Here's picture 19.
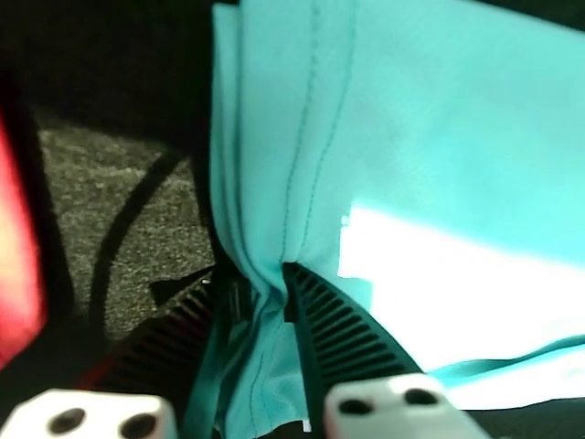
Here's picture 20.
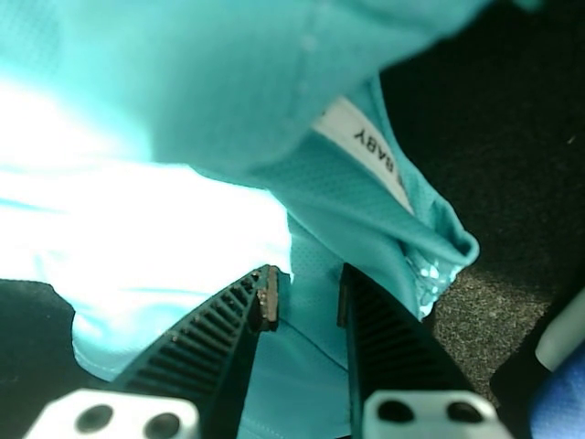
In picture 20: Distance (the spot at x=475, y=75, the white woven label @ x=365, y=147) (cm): 3.1
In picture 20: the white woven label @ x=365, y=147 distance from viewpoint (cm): 11.2
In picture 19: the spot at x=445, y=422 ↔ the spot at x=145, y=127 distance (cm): 9.9
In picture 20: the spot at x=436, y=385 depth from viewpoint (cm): 8.2
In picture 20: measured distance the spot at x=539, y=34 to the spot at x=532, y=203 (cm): 4.6
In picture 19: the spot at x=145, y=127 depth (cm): 11.5
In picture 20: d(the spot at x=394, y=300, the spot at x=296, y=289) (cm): 3.6
